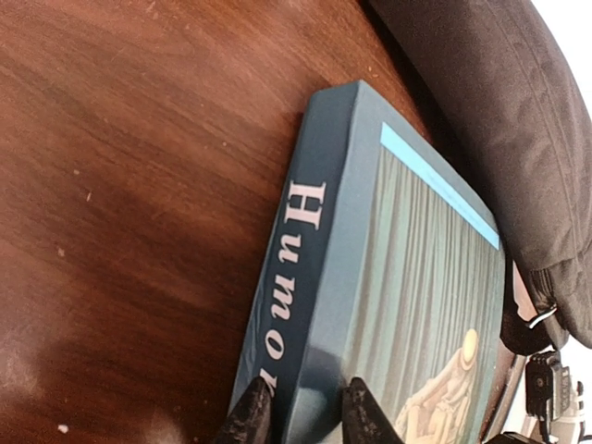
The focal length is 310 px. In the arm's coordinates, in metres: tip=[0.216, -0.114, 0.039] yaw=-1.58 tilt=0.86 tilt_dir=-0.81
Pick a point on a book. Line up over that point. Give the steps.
Book: at (381, 286)
Where the gripper would land: (307, 392)
Gap right in the image ≈ 0.023 m
Gap up in the image ≈ 0.036 m
Image right, in the arm's axes = (cos(yaw), sin(yaw)) = (cos(-1.58), sin(-1.58)) = (-0.009, -1.000)
Image up, in the arm's axes = (-sin(yaw), cos(yaw)) = (1.000, -0.009)
Move = gap right × image right + gap up × image up = 0.023 × (-0.009, -1.000) + 0.036 × (1.000, -0.009) = (0.036, -0.023) m
Target = tip + move = (0.216, -0.114) + (0.036, -0.023) = (0.252, -0.137) m
Distance to move = √(0.036² + (-0.023)²) = 0.043 m
Lined up to begin with (within 0.02 m)? 0.043 ≥ 0.02, so no
